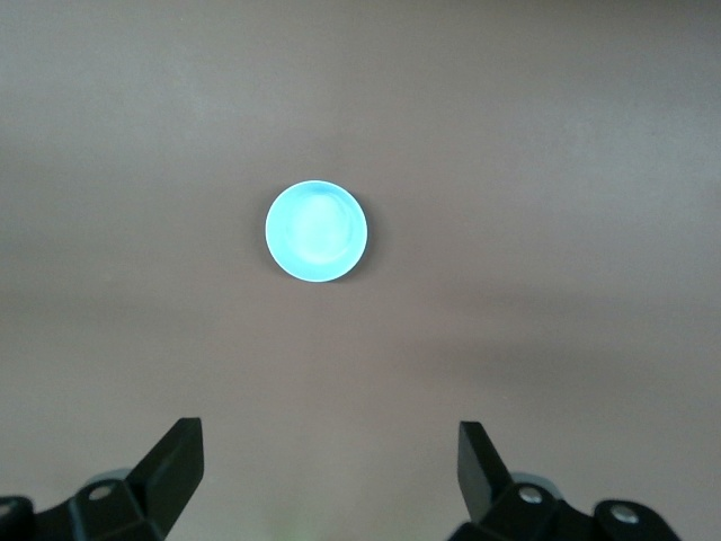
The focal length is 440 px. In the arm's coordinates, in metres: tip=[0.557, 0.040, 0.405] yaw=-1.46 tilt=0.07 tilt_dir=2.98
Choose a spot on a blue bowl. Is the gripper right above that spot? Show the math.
Blue bowl: pixel (317, 228)
Where the gripper would land: (357, 264)
Offset right in the picture ≈ -0.050 m
Offset up in the picture ≈ 0.043 m
Picture right, in the arm's axes = (cos(yaw), sin(yaw)) = (cos(-1.46), sin(-1.46)) = (0.111, -0.994)
Picture up, in the arm's axes = (-sin(yaw), cos(yaw)) = (0.994, 0.111)
Move = offset right * picture right + offset up * picture up = -0.050 * (0.111, -0.994) + 0.043 * (0.994, 0.111) = (0.037, 0.054) m
New position = tip + move = (0.557, 0.040) + (0.037, 0.054) = (0.594, 0.094) m
Distance to move = sqrt(0.037^2 + 0.054^2) = 0.065 m
Lined up (within 0.02 m)? 0.065 >= 0.02, so no
